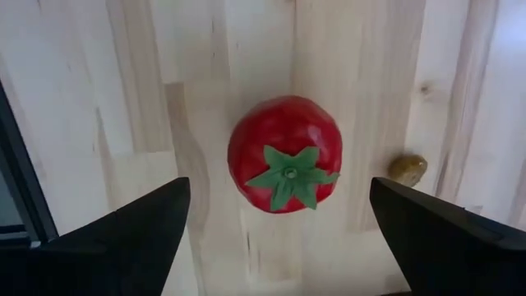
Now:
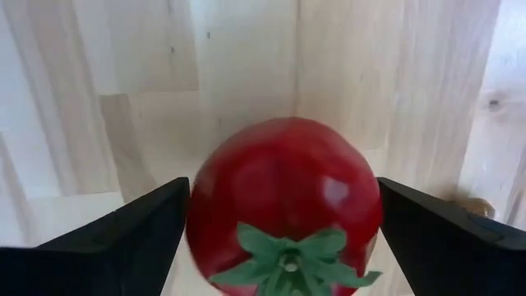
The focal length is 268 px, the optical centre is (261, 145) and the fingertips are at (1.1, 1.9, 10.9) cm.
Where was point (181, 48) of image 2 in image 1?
[219, 54]
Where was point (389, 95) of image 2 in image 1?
[354, 83]
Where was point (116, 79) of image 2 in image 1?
[176, 73]
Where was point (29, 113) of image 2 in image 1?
[118, 94]
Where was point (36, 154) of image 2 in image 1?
[120, 123]
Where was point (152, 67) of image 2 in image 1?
[200, 65]
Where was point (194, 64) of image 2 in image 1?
[227, 64]
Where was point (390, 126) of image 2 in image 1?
[356, 104]
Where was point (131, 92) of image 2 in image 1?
[186, 81]
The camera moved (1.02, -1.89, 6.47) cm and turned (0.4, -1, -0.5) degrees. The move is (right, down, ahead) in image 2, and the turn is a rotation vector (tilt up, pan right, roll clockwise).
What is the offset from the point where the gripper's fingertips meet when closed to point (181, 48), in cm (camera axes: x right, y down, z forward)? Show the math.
Same point in image 1: (219, 54)
Lens distortion: small
Corrected for the turn = (219, 54) rotated by (-0.4, 1, 0.5) degrees = (225, 56)
Parallax in x = 225 - 181 = 44 px
Pixels from centre = 225 - 261 = -36 px
Depth = (focal length * move right - pixels from centre * move ahead) / parallax = (268 * 1.02 - (-36) * 6.47) / 44 = (273.36 - (-232.92)) / 44 = 506.28 / 44 = 11.5 cm
Right of the camera = (x - centre x) * depth / focal length = (181 - 261) * 11.5 / 268 = -3.4 cm
Down from the camera = (y - centre y) * depth / focal length = (48 - 145) * 11.5 / 268 = -4.2 cm
From the fingertips = (right, down, depth) - fingertips = (-3.4, -4.2, 11.5) - (1.1, 1.9, 10.9) = (-4.5, -6.1, 0.6) cm
Would closing now pinch that exact spot? no
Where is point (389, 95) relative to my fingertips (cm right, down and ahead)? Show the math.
Same point in image 1: (354, 83)
Lens distortion: small
Corrected for the turn = (354, 83) rotated by (-0.4, 1, 0.5) degrees = (360, 85)
Parallax in x = 360 - 389 = -29 px
Pixels from centre = 360 - 261 = 99 px
Depth = (focal length * move right - pixels from centre * move ahead) / parallax = (268 * 1.02 - 99 * 6.47) / (-29) = (273.36 - 640.53) / (-29) = -367.17 / (-29) = 12.7 cm
Right of the camera = (x - centre x) * depth / focal length = (389 - 261) * 12.7 / 268 = 6.1 cm
Down from the camera = (y - centre y) * depth / focal length = (95 - 145) * 12.7 / 268 = -2.4 cm
From the fingertips = (right, down, depth) - fingertips = (6.1, -2.4, 12.7) - (1.1, 1.9, 10.9) = (5.0, -4.3, 1.8) cm
Would closing now pinch that exact spot? no
